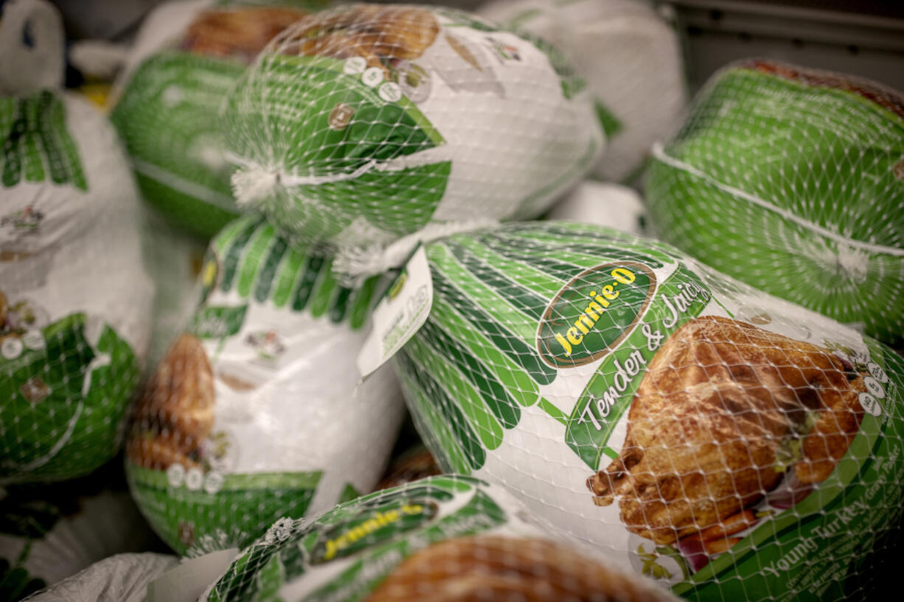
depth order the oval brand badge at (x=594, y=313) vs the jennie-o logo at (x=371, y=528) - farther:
The oval brand badge
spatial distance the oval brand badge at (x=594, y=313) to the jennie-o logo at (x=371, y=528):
18.2 cm
